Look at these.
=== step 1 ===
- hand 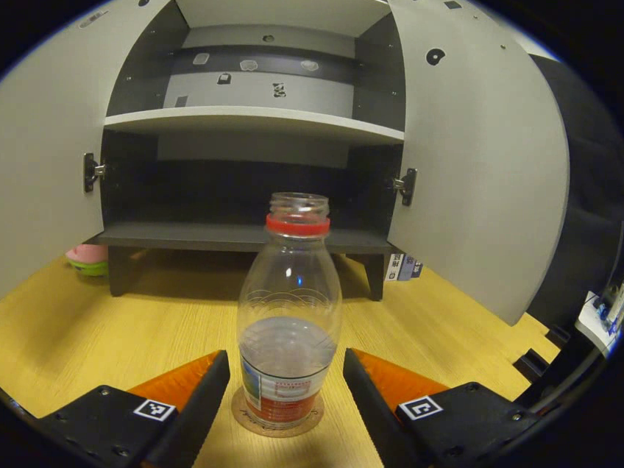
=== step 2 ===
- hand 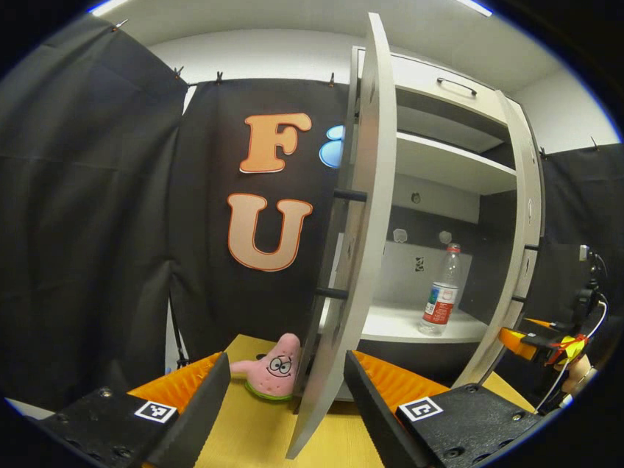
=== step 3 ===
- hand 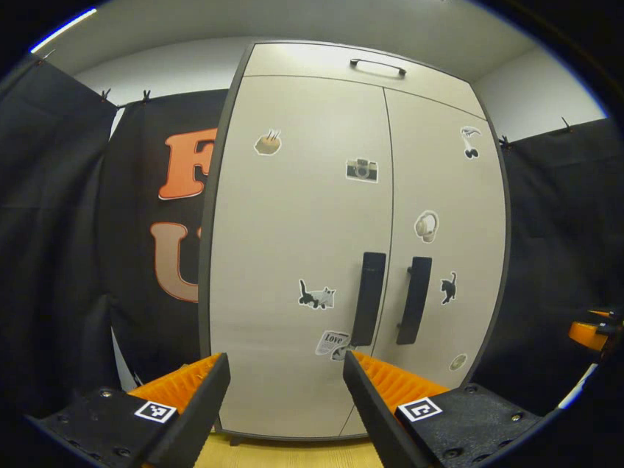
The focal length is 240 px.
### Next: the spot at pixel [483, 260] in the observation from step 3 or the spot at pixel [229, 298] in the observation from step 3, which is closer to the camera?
The spot at pixel [229, 298] in the observation from step 3.

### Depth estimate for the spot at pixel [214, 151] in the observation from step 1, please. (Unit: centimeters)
46.0 centimeters.

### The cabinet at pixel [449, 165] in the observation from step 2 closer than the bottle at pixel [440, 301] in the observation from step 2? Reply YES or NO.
NO.

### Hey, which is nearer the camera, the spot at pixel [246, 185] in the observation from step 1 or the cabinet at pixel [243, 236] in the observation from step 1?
The cabinet at pixel [243, 236] in the observation from step 1.

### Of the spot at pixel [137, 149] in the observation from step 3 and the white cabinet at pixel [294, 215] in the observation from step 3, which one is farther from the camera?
The spot at pixel [137, 149] in the observation from step 3.

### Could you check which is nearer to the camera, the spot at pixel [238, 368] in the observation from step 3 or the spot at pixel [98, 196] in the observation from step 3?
The spot at pixel [238, 368] in the observation from step 3.

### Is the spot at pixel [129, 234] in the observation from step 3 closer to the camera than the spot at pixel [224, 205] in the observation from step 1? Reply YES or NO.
NO.

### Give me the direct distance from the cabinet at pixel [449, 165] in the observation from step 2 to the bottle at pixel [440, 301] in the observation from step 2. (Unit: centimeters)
36.9 centimeters.

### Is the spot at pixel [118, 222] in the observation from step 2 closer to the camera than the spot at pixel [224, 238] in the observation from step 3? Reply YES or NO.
NO.

